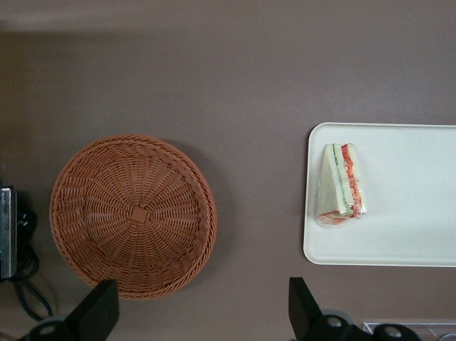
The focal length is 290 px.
Compared with the fingertips, the basket @ (x=133, y=214) sits off to the side by 18.9 cm left.
Along the gripper's pointing direction, the basket @ (x=133, y=214) lies ahead of the fingertips by 37.4 cm.
The sandwich @ (x=341, y=185) lies at roughly 47.4 cm from the camera.
In this image, the sandwich @ (x=341, y=185) sits on the gripper's right.
